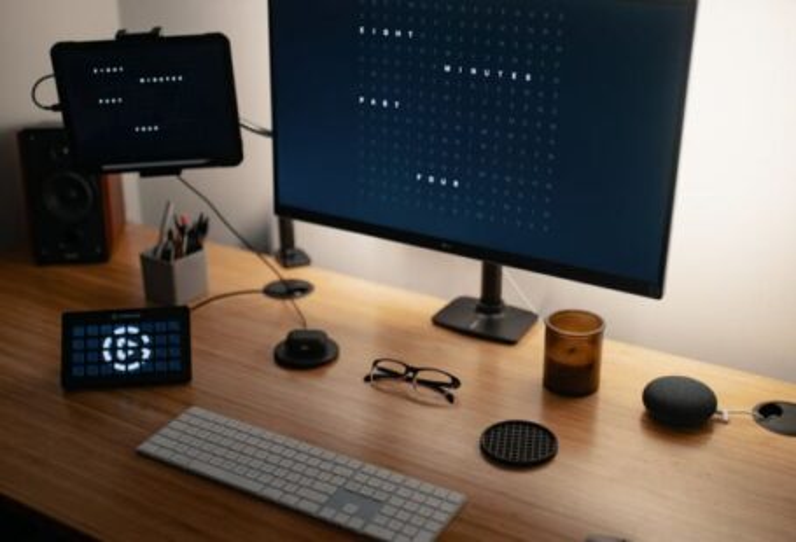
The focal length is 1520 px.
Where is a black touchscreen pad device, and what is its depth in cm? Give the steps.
Position in the image: (149, 102)
Edges: (58, 93), (237, 112)
Apparent span = sqrt((237 - 58)^2 + (112 - 93)^2) = 180 px
Real span: about 26.1 cm
Depth = focal length * real span / apparent span = 1520 * 26.1 / 180 = 220.4 cm
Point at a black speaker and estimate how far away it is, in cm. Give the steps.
Position in the image: (67, 201)
Edges: (32, 128), (95, 261)
Apparent span = sqrt((95 - 32)^2 + (261 - 128)^2) = 147 px
Real span: about 23.0 cm
Depth = focal length * real span / apparent span = 1520 * 23.0 / 147 = 237.8 cm
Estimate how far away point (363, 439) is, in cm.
193.1
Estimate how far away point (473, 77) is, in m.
2.021
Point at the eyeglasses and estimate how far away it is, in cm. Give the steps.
Position in the image: (415, 376)
Edges: (371, 369), (455, 389)
Apparent span = sqrt((455 - 371)^2 + (389 - 369)^2) = 86 px
Real span: about 11.6 cm
Depth = focal length * real span / apparent span = 1520 * 11.6 / 86 = 205.0 cm
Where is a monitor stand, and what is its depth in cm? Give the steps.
Position in the image: (487, 312)
Edges: (436, 313), (536, 319)
Apparent span = sqrt((536 - 436)^2 + (319 - 313)^2) = 100 px
Real span: about 14.4 cm
Depth = focal length * real span / apparent span = 1520 * 14.4 / 100 = 218.9 cm
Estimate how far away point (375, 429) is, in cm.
195.2
